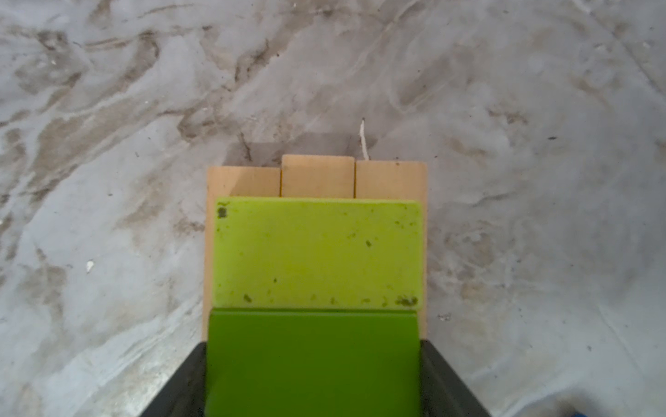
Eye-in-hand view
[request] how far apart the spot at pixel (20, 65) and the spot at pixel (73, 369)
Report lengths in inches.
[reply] It comes to 4.3 in.
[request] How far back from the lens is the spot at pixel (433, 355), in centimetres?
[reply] Approximately 9.1 cm.
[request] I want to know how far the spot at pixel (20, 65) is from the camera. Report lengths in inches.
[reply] I'd say 4.2 in.
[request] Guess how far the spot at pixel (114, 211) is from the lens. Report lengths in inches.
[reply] 4.4 in or so.
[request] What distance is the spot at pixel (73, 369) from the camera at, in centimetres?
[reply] 11.3 cm from the camera.
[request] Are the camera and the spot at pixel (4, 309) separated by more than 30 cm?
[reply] Nope.
